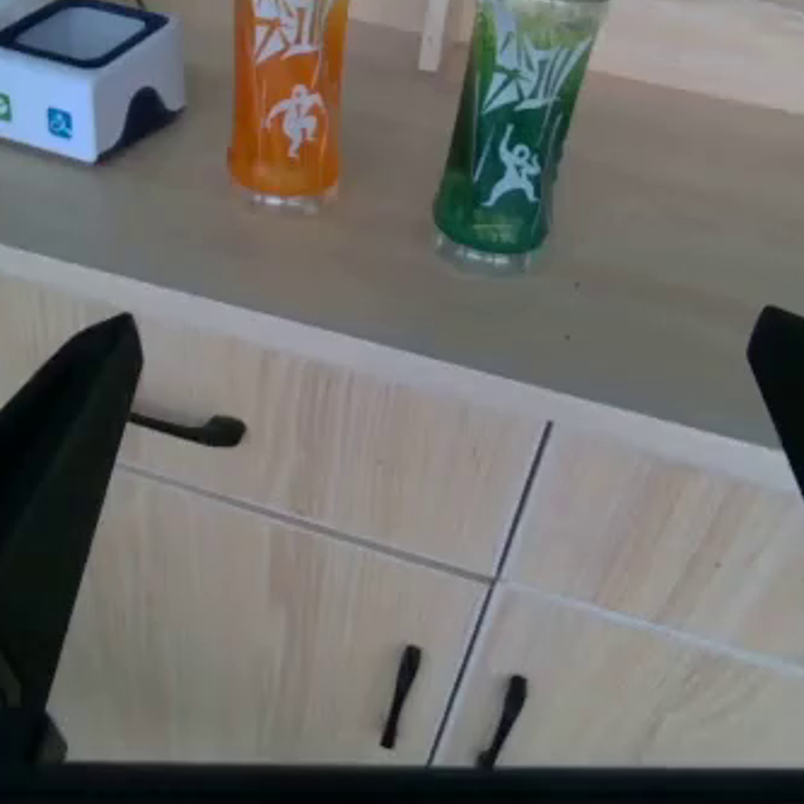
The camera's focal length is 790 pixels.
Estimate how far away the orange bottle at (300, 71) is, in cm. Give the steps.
Real size: about 5.8 cm
Edges: (236, 71), (342, 72)
Size in pixels = sqrt((342 - 236)^2 + (72 - 71)^2) = 106 px
Distance = focal length * real size / size in pixels = 790 * 5.8 / 106 = 43.2 cm
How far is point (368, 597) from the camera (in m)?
0.53
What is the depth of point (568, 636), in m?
0.50
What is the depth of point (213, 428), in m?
0.45
